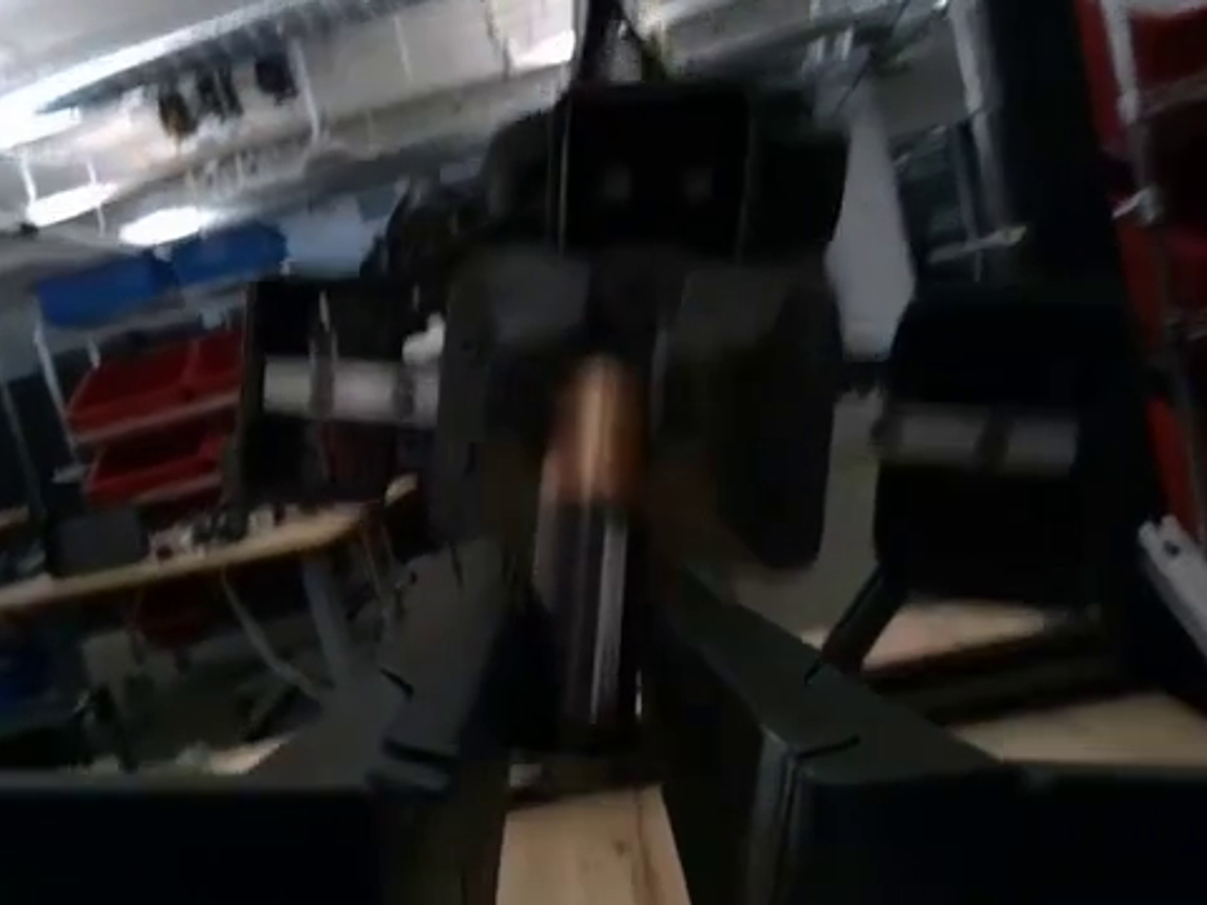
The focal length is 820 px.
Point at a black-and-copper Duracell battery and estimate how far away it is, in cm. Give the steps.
Position in the image: (594, 443)
Opposite edges: (537, 550), (633, 553)
Size in the image = √((633 − 537)² + (553 − 550)²) = 96 px
Real size ≈ 1.1 cm
Depth = focal length × real size / size in the image = 820 × 1.1 / 96 = 9.4 cm
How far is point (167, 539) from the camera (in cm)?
271.7
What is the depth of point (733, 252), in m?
0.194
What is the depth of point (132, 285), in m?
3.615
